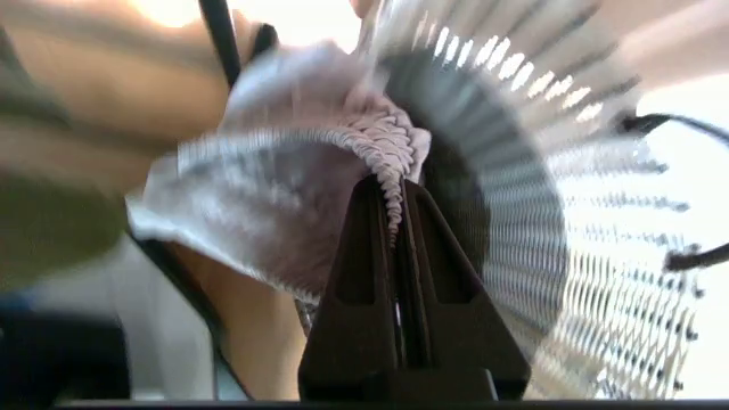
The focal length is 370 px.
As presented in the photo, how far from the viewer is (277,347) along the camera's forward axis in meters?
0.66

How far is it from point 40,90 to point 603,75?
733 mm

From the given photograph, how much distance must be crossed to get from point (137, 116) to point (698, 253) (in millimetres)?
719

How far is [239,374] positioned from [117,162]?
1.329 feet

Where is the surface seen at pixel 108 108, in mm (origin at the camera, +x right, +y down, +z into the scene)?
(-391, -151, 568)

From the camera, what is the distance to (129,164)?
58.1 centimetres

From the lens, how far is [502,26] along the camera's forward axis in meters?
0.36

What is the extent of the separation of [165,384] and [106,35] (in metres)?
0.53

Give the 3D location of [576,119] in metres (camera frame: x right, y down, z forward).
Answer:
(0.229, -0.093, 0.390)

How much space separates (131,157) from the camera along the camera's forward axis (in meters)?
0.58

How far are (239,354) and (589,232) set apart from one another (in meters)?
0.57

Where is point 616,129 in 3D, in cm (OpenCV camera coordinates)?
(25.3, -7.6, 36.2)

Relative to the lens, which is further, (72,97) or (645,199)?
(72,97)

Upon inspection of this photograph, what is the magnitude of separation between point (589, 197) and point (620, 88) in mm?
120

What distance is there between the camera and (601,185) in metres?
0.39

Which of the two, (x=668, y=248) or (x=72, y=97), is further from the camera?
(x=72, y=97)

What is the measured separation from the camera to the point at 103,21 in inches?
21.80

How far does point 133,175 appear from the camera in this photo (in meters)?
0.58

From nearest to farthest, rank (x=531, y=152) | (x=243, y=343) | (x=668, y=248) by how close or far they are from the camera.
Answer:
(x=668, y=248), (x=531, y=152), (x=243, y=343)

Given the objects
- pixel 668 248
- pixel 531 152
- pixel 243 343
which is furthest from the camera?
pixel 243 343

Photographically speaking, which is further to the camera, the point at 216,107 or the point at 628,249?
the point at 216,107

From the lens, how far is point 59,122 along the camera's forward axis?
0.55 meters

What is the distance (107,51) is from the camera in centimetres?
56.1
